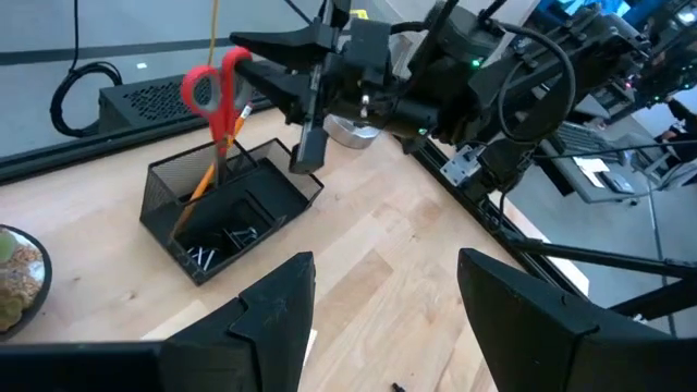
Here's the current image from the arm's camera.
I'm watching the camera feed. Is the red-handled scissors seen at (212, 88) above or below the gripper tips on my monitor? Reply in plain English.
In the photo, the red-handled scissors seen at (212, 88) is above the gripper tips.

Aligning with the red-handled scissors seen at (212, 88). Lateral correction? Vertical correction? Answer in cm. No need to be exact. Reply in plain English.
About 13 cm to the left and 4 cm up.

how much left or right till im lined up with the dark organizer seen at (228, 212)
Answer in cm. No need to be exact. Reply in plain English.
Roughly 16 cm to the left for the dark organizer seen at (228, 212).

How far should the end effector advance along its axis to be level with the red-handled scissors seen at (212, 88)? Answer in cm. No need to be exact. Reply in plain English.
About 23 cm along the axis.

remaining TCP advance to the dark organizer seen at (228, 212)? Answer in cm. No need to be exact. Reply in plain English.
Roughly 31 cm.

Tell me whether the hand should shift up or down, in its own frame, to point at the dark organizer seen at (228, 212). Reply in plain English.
In the end effector's frame, pointing straight at the dark organizer seen at (228, 212) requires the gripper to move down.

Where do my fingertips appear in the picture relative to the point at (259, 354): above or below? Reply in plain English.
The fingertips appear above the point at (259, 354) in the picture.

